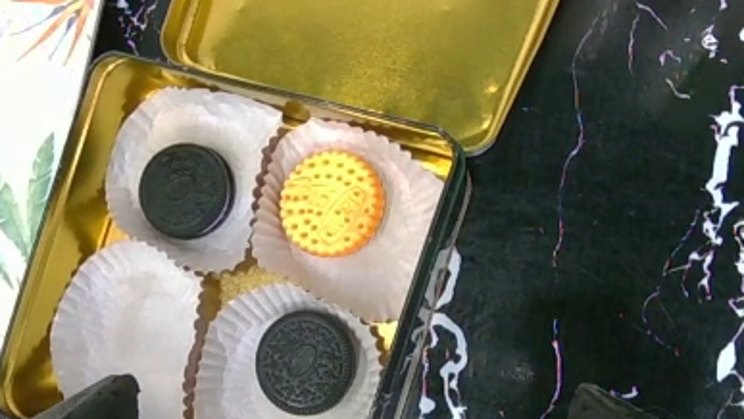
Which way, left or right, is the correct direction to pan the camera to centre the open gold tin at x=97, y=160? Left
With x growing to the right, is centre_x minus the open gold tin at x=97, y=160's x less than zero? No
